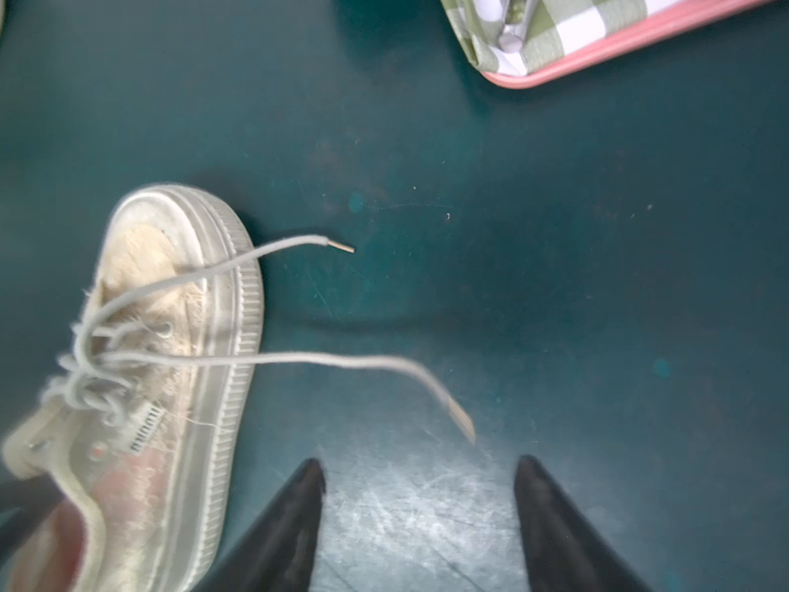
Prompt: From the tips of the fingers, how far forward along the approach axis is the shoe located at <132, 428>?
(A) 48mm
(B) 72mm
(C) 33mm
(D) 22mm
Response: (B)

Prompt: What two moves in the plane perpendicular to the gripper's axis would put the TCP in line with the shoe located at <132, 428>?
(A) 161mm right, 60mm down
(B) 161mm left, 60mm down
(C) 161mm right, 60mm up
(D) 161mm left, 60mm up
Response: (B)

